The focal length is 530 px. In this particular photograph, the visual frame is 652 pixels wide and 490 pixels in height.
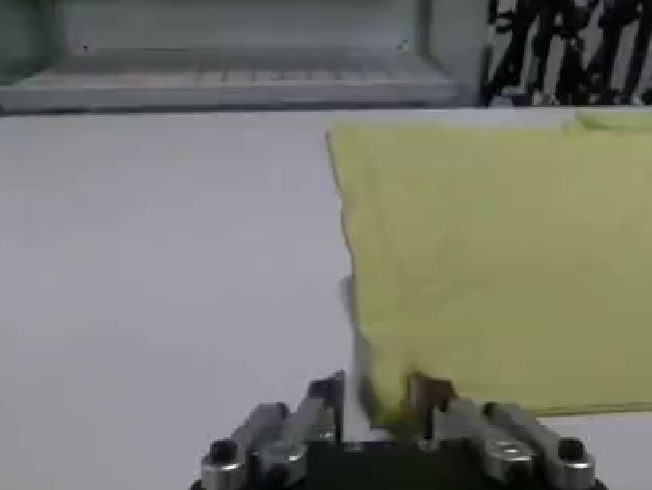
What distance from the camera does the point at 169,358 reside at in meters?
0.26

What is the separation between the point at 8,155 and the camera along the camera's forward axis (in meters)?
0.52

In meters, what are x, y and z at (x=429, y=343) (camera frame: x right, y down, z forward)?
(0.052, 0.050, 0.262)

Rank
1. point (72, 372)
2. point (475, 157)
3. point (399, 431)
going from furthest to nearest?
point (475, 157)
point (72, 372)
point (399, 431)

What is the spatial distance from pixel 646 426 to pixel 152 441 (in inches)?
8.09

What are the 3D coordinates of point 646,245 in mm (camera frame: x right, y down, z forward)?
(218, 0, 347)

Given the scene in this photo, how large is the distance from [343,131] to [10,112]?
854mm

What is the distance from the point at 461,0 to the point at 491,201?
80.2cm

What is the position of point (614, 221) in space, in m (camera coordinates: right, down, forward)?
(0.214, -0.018, 0.381)

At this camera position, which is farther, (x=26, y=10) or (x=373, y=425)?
(x=26, y=10)

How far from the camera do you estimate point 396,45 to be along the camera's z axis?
1.40 m

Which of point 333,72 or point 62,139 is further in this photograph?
point 333,72

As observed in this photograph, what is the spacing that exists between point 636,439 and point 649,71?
4.857 feet

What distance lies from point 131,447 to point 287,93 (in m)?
0.94

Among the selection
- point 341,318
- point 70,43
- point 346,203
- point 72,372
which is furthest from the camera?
point 70,43

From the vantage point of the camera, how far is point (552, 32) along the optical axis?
44.67 inches

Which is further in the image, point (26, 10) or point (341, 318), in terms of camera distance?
point (26, 10)

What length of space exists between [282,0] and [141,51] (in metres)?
0.37

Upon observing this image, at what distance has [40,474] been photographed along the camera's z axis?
0.20 meters

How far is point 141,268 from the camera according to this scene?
333mm

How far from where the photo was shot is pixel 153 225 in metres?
0.39

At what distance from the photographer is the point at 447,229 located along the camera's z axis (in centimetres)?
37.3

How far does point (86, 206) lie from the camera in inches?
16.35
